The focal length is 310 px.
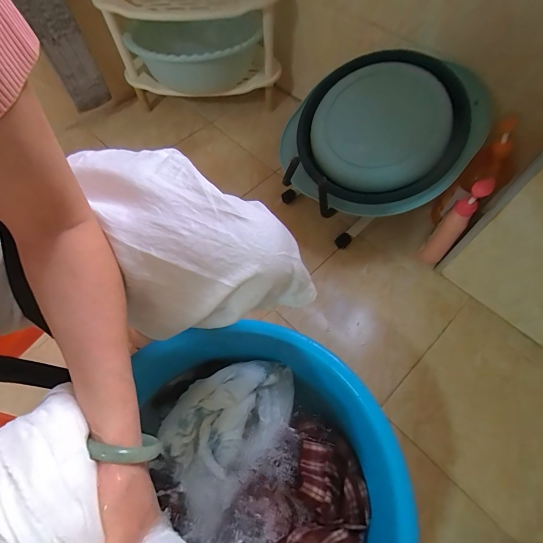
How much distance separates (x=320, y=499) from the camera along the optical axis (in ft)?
1.53

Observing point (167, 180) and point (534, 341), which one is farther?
point (534, 341)

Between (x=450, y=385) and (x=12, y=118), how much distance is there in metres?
0.76

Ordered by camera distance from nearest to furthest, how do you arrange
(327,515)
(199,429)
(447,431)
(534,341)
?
(327,515) → (199,429) → (447,431) → (534,341)

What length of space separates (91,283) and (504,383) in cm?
75.1

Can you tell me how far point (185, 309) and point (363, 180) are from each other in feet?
1.54

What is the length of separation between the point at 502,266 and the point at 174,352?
63.4cm

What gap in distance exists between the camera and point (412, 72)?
2.131ft

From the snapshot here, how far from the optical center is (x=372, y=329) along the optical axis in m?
0.70

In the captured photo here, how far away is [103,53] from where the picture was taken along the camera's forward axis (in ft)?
2.88

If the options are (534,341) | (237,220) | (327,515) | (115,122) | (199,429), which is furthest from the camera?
(115,122)

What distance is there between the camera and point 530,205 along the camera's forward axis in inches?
19.96

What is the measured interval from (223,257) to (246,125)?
32.38 inches

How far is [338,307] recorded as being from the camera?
0.72 metres

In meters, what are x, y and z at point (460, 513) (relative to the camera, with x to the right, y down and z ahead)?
(0.324, 0.416, 0.541)

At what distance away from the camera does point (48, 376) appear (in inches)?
16.30

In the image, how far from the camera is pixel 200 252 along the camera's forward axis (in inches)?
12.06

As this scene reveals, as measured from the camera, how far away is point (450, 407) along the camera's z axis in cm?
61.8

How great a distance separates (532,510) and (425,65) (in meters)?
0.84

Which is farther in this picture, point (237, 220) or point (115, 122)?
point (115, 122)

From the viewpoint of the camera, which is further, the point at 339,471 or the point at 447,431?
the point at 447,431

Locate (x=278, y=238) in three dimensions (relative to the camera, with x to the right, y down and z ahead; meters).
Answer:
(0.007, -0.033, 0.313)

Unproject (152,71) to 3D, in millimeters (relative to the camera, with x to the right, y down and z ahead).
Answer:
(-337, -565, 890)
